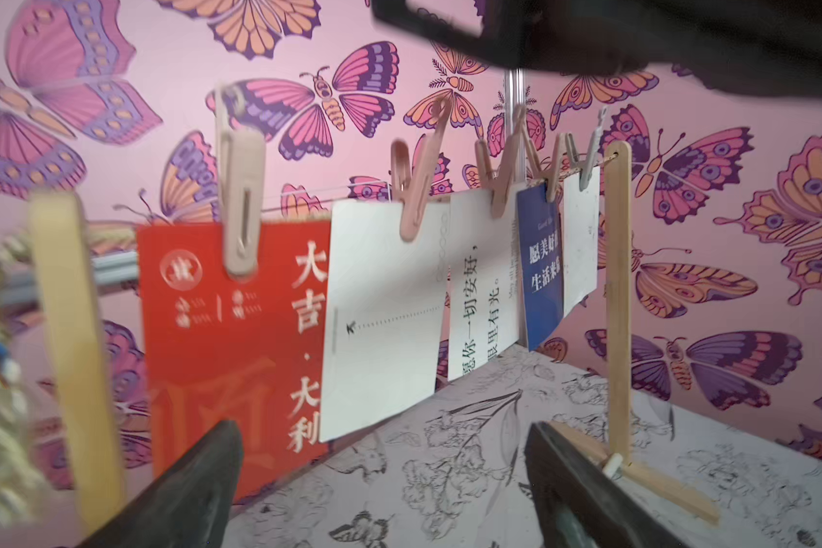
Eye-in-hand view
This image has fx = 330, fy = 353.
gripper move to the clothespeg at x=240, y=144 (L/R, U/D, F/B)	left by 0.056 m, up by 0.067 m, forward by 0.069 m
tool tip to the red card	0.083 m
